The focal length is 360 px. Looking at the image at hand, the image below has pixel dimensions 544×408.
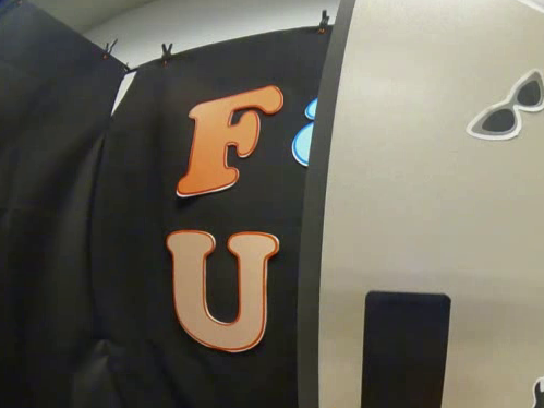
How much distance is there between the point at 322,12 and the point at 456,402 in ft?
3.873

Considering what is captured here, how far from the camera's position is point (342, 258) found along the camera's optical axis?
162 mm

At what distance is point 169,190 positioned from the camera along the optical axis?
0.941 metres

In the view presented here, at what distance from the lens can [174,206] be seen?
3.018ft

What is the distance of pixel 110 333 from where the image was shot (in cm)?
87.5

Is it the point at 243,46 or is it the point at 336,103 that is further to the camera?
the point at 243,46

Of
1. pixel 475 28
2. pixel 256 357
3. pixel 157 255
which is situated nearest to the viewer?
pixel 475 28

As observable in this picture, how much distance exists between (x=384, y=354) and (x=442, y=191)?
0.303ft

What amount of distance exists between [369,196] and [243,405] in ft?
2.604

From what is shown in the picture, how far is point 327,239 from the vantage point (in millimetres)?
166

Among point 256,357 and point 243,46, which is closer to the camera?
point 256,357

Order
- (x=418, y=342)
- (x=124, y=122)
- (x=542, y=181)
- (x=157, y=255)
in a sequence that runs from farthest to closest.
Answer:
(x=124, y=122)
(x=157, y=255)
(x=542, y=181)
(x=418, y=342)

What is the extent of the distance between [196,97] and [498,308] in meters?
1.025

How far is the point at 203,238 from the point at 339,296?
73.3 centimetres

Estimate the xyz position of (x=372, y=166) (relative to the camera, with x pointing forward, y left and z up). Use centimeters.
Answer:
(16.9, -4.7, 2.2)

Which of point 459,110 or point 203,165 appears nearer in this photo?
point 459,110

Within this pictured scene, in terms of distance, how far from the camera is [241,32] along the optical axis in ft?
3.539

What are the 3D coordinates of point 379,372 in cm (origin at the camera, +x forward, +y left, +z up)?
(11.2, -3.7, -7.0)

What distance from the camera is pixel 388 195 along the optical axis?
0.535 ft

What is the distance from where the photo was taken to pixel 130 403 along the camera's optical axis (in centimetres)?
81.6

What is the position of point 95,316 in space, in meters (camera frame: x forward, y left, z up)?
(0.880, 0.525, -0.309)

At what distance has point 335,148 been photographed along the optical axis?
0.178 m

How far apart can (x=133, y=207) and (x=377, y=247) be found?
3.034 ft
